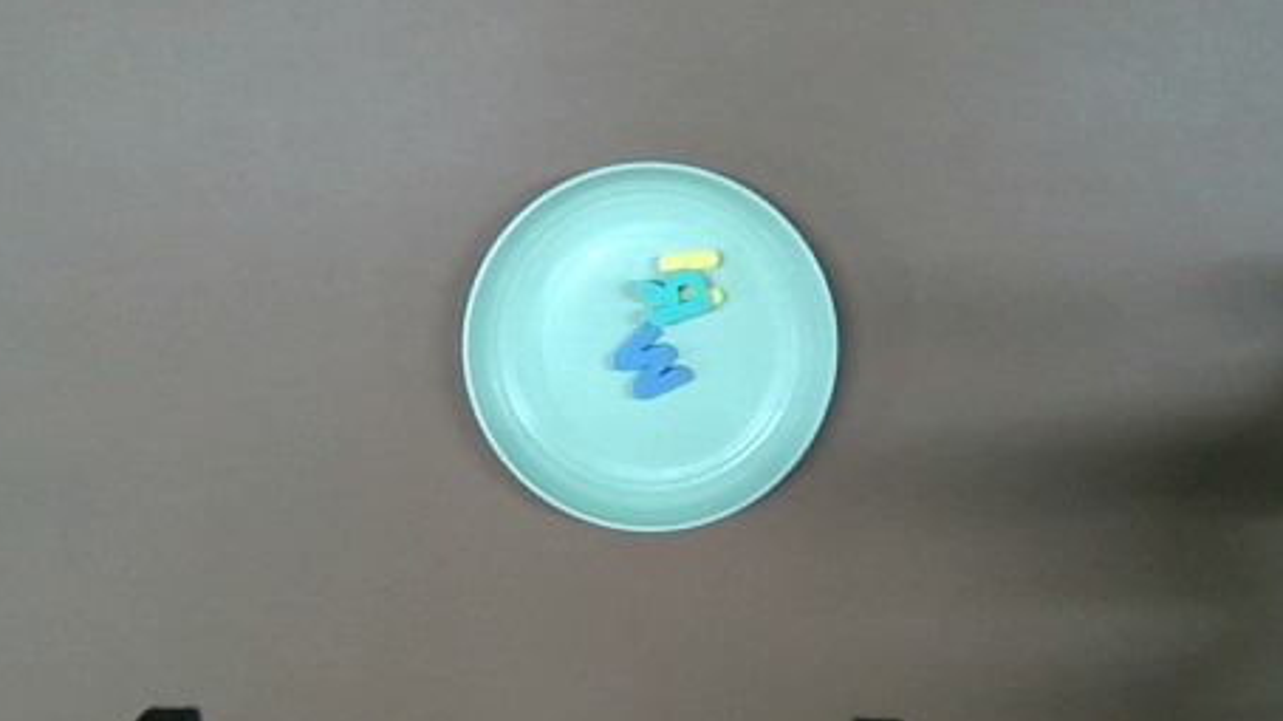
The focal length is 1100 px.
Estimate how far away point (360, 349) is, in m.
0.619
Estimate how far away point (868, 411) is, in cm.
60.9
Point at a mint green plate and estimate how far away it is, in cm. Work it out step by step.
Location: (628, 462)
Endpoints: (464, 347), (837, 347)
Span in pixels = 837 − 464 = 373 px
Real span ≈ 20.0 cm
Depth = focal length × real span ÷ span in pixels = 1100 × 20.0 ÷ 373 = 59.0 cm
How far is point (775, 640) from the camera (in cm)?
63.4
